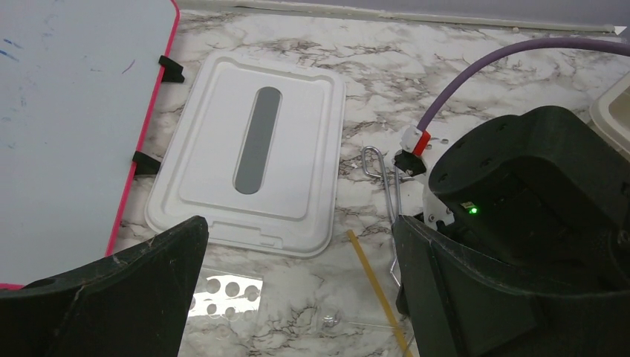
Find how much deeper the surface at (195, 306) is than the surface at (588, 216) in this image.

about 198 mm

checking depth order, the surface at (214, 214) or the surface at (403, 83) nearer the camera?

the surface at (214, 214)

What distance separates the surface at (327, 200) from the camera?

about 395 mm

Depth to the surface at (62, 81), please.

about 327 mm

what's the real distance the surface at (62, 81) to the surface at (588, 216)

about 440 mm

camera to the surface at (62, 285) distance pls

about 68 mm

